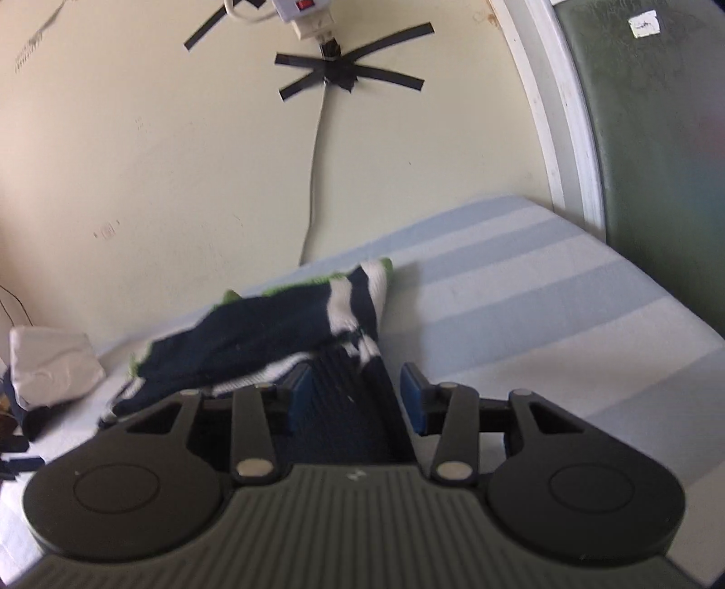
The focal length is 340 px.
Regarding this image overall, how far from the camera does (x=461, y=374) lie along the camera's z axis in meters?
0.210

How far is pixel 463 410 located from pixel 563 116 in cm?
43.8

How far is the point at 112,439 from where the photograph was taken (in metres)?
0.055

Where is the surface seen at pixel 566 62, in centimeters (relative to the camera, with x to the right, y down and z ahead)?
(25.0, -28.5, 27.8)

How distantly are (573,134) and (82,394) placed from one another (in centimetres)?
87.4

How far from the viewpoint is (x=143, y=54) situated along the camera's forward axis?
1.152 feet

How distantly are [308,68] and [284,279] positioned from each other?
312 millimetres

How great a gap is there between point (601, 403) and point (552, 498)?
141 millimetres

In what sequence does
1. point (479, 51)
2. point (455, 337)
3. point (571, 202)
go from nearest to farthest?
point (455, 337) < point (479, 51) < point (571, 202)

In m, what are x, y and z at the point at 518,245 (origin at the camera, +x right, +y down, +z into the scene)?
(0.164, -0.053, 0.320)

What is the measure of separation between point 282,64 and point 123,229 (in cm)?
43.1

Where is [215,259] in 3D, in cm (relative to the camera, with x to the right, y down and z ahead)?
(-24.4, -6.5, 53.4)

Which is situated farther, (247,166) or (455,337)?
(247,166)

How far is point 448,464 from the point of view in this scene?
59 millimetres

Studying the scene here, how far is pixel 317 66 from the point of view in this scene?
35.7cm

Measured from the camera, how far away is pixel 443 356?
0.763 feet

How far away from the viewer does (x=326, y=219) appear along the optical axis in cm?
46.9

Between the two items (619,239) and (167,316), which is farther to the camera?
(167,316)

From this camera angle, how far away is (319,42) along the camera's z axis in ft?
1.107

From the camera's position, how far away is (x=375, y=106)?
379 mm

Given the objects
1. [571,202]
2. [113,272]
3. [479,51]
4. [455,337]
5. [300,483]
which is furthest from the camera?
[113,272]

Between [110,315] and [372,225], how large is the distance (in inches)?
26.52

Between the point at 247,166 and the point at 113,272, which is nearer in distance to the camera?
the point at 247,166
